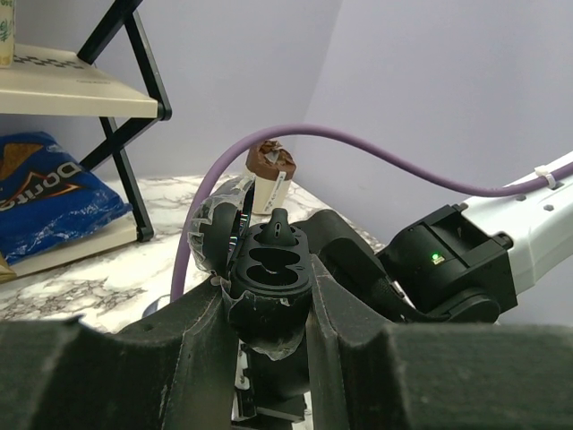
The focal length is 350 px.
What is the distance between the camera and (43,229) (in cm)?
43.3

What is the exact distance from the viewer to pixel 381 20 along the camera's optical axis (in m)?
0.818

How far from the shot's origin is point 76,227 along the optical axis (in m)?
0.453

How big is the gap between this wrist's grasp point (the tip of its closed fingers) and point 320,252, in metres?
0.062

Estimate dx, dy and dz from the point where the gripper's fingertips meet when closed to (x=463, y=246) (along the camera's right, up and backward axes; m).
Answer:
(0.126, 0.000, -0.089)

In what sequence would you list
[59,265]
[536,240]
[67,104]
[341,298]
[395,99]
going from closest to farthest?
[341,298], [536,240], [67,104], [59,265], [395,99]

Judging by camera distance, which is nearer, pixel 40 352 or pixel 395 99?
pixel 40 352

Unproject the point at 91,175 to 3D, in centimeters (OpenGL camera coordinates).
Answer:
(-28.4, 6.4, -50.2)

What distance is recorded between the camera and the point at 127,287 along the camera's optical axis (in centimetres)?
47.8

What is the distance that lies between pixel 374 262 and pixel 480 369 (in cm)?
19.5

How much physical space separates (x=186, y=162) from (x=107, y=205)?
364 millimetres

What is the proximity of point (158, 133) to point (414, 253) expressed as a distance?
64.8 centimetres

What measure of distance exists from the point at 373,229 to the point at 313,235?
72.2 cm

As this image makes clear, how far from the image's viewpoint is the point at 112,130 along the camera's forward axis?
1.870 ft

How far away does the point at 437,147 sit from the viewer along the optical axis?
2.523 feet

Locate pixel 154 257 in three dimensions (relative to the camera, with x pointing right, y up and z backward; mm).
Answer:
(-211, -60, -548)

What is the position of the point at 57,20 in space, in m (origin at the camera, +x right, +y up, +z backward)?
(-0.358, 0.308, -0.538)

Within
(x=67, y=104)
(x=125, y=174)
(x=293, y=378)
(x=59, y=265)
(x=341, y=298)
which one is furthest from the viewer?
(x=125, y=174)

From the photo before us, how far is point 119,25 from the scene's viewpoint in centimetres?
49.0

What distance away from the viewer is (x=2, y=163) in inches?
20.41

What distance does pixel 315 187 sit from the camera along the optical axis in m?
1.028

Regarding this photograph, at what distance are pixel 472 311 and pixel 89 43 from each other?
620 millimetres

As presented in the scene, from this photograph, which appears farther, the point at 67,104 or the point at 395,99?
the point at 395,99

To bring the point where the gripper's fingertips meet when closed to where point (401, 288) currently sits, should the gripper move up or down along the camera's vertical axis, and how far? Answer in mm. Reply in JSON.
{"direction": "down", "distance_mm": 32}

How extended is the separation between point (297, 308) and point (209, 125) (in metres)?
0.789

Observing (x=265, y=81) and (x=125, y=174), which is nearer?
(x=125, y=174)

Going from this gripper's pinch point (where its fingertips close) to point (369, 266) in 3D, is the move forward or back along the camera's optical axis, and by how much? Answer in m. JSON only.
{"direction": "forward", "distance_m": 0.069}
